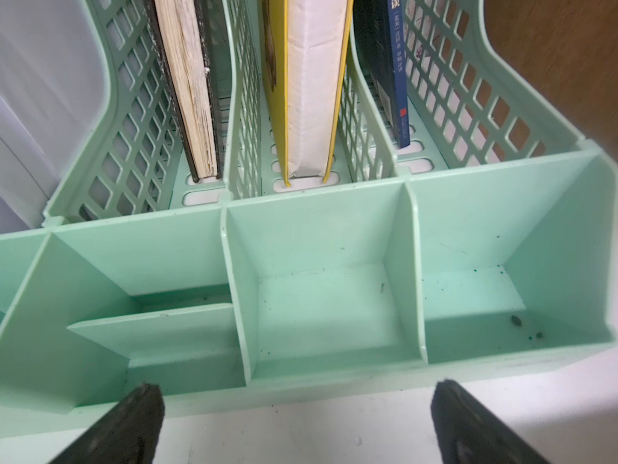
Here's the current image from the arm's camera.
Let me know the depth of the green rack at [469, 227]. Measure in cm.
Roughly 15.9 centimeters
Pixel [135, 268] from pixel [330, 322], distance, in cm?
Roughly 10.9 centimeters
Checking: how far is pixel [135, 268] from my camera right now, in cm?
Roughly 15.2 centimeters
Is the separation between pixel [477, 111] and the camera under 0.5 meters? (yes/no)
Yes
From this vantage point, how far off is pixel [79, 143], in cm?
Roughly 15.6 centimeters
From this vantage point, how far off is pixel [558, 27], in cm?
Roughly 17.5 centimeters
